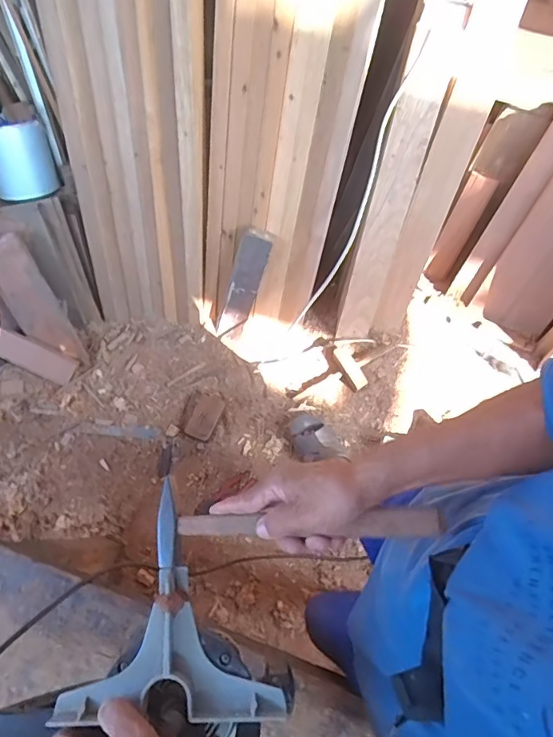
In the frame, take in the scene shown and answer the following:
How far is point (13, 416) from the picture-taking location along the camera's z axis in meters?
1.341

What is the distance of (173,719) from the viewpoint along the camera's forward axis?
0.446 metres

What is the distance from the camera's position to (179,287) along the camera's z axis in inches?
55.70

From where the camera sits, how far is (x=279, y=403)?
4.702ft

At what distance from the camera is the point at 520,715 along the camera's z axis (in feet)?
0.886

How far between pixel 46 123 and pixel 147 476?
0.989 metres

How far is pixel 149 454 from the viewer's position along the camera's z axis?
4.435ft

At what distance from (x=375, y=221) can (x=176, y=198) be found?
491 mm

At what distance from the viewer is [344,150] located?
1085 mm

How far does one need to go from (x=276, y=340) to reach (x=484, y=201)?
2.431ft

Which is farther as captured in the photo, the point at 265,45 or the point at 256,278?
the point at 256,278

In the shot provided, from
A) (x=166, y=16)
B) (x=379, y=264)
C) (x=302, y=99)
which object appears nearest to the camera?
(x=166, y=16)

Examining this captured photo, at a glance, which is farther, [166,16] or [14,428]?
[14,428]

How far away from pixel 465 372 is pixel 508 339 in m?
0.182

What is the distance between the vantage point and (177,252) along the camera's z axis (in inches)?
52.46

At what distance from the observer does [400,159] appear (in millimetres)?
1139

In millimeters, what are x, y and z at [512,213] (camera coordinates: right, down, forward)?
(682, -449, 1469)

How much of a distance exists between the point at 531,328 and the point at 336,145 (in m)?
0.885

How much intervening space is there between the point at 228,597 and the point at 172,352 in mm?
699

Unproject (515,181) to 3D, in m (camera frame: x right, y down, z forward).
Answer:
(0.672, -0.528, 1.436)

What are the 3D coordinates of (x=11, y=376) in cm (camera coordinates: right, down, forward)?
(-74.0, 2.4, 136.3)

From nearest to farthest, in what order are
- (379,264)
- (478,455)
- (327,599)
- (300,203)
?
(478,455) → (327,599) → (300,203) → (379,264)
